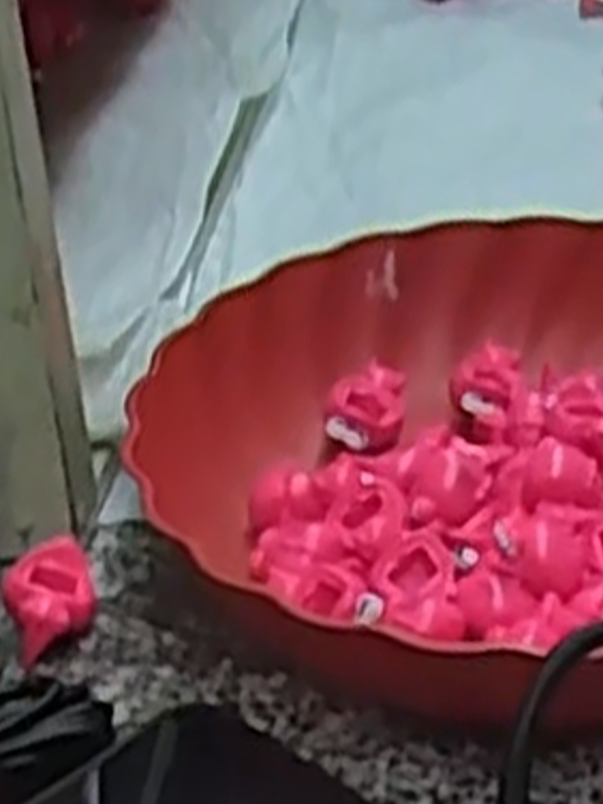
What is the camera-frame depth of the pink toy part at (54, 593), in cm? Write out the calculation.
Edges: (66, 534), (26, 667)
Real size across the view ≈ 4.0 cm
Size in the image = sqrt((66 - 26)^2 + (667 - 534)^2) = 139 px
Focal length ≈ 1710 px
Distance = focal length * real size / size in the image = 1710 * 4.0 / 139 = 49.2 cm
